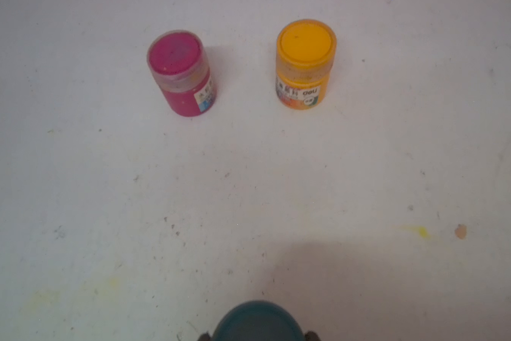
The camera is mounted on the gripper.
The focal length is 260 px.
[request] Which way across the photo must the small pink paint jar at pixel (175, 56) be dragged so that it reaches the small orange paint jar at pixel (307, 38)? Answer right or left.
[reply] Right.
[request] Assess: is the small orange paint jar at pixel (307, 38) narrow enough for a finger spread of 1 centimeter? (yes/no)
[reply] No.
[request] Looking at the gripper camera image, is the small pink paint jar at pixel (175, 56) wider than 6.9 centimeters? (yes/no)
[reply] No.
